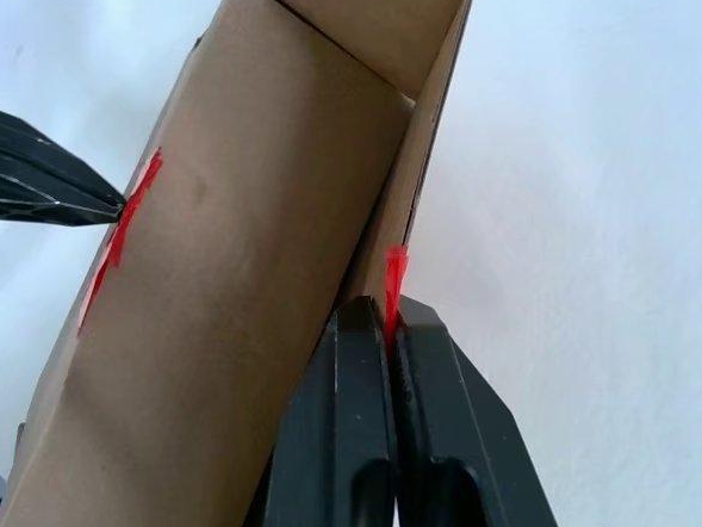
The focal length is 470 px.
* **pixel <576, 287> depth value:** 16 cm
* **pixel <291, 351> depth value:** 14 cm
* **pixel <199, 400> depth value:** 12 cm
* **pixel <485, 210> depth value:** 17 cm
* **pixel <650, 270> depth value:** 15 cm
